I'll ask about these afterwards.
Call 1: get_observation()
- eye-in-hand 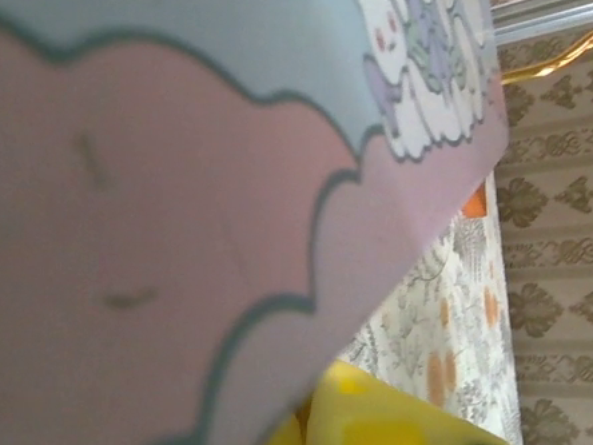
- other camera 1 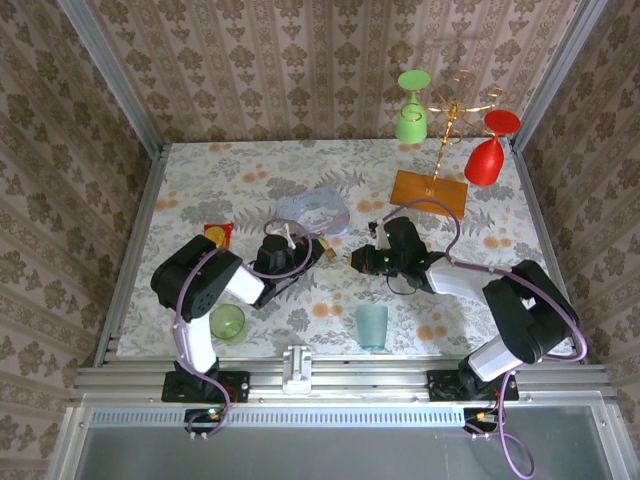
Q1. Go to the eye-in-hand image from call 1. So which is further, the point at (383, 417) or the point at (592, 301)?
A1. the point at (592, 301)

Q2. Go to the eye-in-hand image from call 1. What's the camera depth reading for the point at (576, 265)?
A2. about 0.650 meters

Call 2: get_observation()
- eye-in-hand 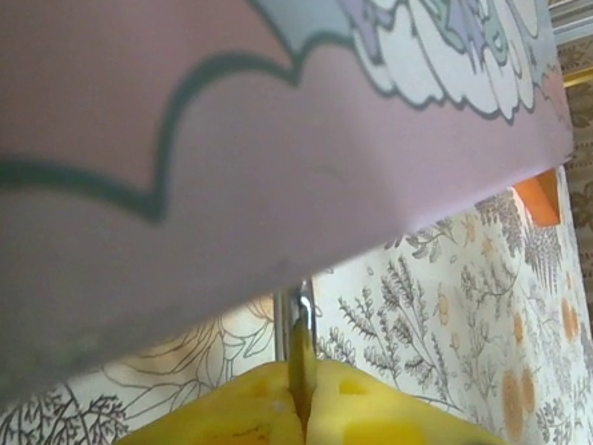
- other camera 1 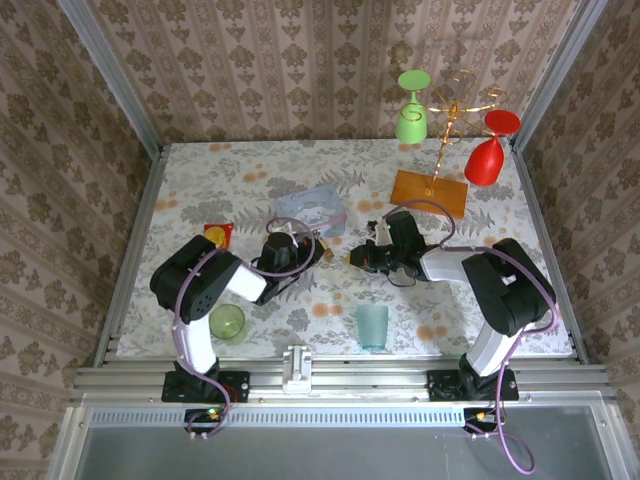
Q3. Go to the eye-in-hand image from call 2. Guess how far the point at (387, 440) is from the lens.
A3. about 0.074 meters

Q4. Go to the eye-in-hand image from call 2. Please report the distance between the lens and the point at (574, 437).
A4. about 0.427 meters

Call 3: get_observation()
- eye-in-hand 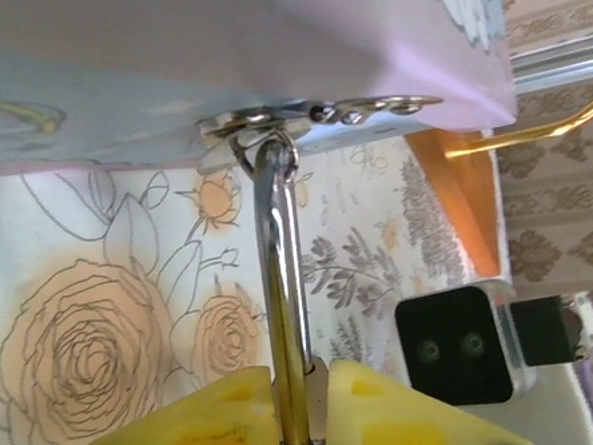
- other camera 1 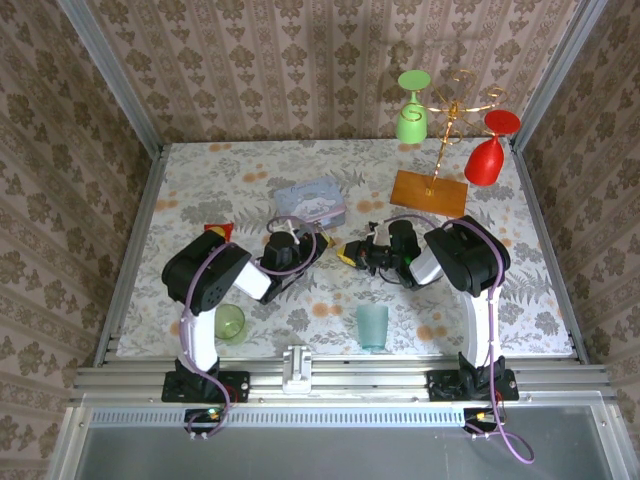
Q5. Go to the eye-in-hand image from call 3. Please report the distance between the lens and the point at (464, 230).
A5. about 0.392 meters

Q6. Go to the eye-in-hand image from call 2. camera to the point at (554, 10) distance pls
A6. about 0.689 meters

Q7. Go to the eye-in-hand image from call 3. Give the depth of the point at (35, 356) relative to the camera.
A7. about 0.090 meters

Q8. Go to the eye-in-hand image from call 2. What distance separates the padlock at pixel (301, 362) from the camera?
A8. about 0.084 meters

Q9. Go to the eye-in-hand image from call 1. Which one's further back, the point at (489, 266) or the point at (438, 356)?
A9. the point at (489, 266)

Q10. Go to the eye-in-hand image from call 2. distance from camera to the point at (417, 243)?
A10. about 0.226 meters

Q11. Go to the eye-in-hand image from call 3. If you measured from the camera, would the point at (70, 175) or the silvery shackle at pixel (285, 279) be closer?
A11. the silvery shackle at pixel (285, 279)

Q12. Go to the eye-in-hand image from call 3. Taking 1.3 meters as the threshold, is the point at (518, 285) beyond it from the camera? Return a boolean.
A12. false

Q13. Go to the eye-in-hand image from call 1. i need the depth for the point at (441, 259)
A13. about 0.368 meters

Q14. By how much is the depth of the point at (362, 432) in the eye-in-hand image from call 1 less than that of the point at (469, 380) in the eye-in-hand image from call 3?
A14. 0.114 meters

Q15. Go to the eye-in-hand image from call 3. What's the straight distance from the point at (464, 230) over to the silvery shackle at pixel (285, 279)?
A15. about 0.342 meters

